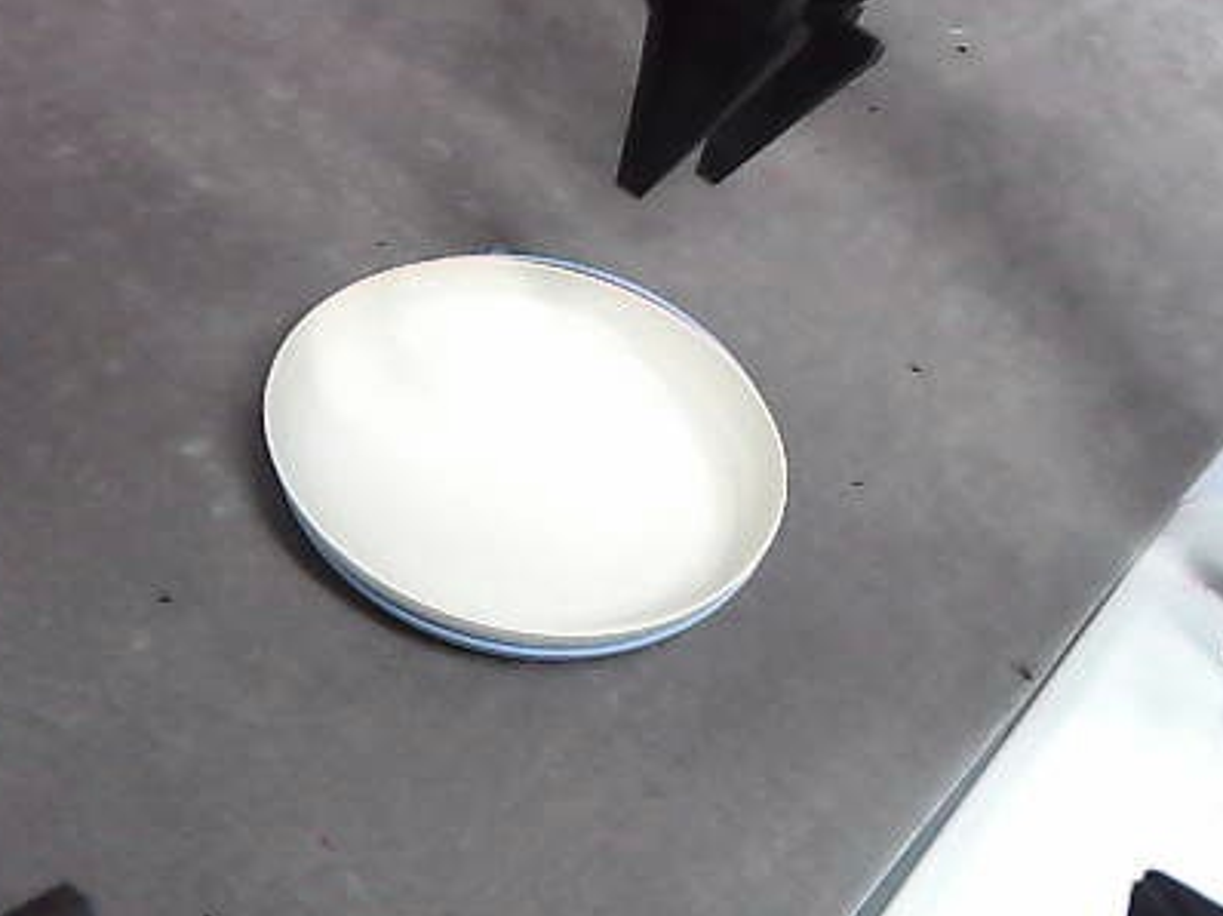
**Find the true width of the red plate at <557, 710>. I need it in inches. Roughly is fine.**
I can't spot any red plate.

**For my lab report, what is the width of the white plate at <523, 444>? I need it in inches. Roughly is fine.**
Roughly 8 inches

